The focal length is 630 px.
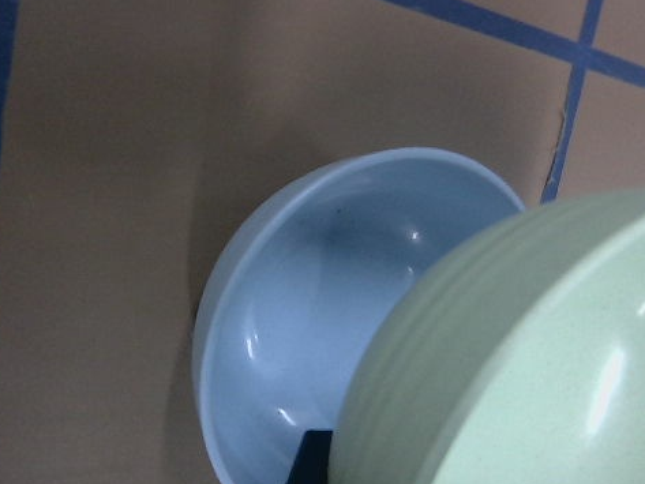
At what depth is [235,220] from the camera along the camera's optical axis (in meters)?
0.23

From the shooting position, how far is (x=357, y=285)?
0.826 feet

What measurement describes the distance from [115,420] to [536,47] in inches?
9.18

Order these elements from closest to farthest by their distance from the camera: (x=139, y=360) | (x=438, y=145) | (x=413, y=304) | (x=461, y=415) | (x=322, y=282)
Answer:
1. (x=461, y=415)
2. (x=413, y=304)
3. (x=139, y=360)
4. (x=322, y=282)
5. (x=438, y=145)

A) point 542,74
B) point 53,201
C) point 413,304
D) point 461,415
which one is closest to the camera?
point 461,415

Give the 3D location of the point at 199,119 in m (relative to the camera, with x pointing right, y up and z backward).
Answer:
(-0.042, 0.042, -0.215)

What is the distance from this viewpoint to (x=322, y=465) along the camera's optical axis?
0.451ft

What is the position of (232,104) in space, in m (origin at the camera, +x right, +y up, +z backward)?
(-0.031, 0.048, -0.219)

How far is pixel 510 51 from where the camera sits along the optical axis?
27.7 cm

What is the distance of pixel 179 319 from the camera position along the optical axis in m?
0.23

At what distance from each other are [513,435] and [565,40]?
7.84 inches

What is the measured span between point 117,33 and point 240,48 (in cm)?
4.2

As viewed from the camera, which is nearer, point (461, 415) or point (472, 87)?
point (461, 415)

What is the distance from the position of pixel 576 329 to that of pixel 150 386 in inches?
5.73

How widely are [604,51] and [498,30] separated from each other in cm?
6.8

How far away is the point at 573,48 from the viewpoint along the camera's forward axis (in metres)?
0.29

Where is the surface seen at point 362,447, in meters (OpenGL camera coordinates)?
(0.007, -0.037, -0.114)

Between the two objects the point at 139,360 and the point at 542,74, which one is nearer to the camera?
the point at 139,360

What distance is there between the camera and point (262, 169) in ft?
0.75

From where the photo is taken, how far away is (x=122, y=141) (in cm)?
20.4

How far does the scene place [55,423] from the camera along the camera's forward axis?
0.21m

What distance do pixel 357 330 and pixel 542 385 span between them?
10.3cm
